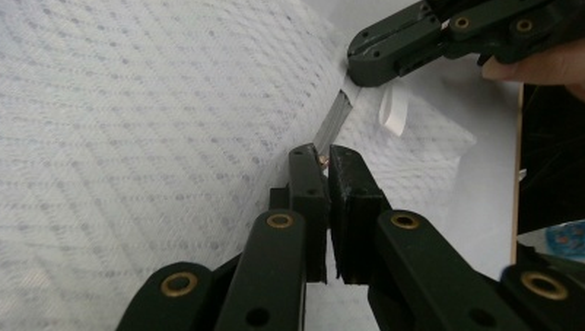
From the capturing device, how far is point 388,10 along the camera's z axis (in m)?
0.197

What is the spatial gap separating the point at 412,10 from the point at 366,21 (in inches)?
1.79

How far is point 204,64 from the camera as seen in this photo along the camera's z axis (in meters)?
0.124

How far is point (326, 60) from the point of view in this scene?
0.155 m

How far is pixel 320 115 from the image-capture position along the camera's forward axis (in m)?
0.143

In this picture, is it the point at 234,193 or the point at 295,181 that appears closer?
the point at 295,181

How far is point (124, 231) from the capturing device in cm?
9.4

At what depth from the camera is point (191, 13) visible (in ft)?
0.424

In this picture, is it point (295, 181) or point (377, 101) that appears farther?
point (377, 101)

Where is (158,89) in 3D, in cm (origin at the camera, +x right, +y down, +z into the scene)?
(-4.8, -2.7, 11.3)

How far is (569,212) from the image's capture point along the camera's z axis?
36.6 centimetres

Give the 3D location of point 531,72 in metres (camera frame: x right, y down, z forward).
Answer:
(0.115, -0.045, 0.152)

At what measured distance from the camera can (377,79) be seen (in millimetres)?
154

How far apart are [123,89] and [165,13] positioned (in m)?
0.039

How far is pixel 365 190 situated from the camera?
0.078 m

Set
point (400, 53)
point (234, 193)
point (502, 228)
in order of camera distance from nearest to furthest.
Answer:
point (234, 193) → point (400, 53) → point (502, 228)

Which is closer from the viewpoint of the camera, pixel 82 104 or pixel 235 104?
pixel 82 104

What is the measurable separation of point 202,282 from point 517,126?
0.254 m

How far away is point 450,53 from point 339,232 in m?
0.107

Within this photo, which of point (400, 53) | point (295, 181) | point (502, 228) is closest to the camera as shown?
point (295, 181)

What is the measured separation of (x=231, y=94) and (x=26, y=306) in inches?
3.56

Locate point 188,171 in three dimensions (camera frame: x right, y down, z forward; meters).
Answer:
(-0.036, 0.002, 0.109)

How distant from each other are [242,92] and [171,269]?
0.276 feet
